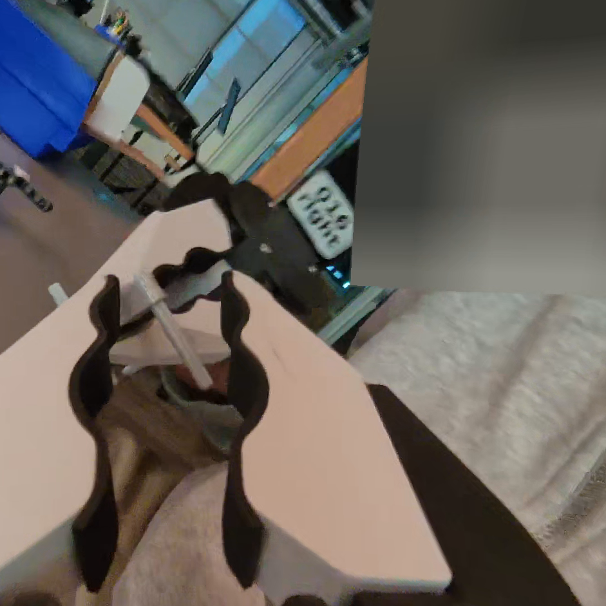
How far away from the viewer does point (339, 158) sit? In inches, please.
roughly 10.4 in
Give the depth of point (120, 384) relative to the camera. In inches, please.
roughly 11.8 in
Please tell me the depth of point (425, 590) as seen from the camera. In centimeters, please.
roughly 6.6 cm
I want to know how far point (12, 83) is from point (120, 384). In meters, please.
roughly 0.360 m
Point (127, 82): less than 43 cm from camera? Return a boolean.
false
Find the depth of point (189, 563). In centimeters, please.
roughly 19.3 cm
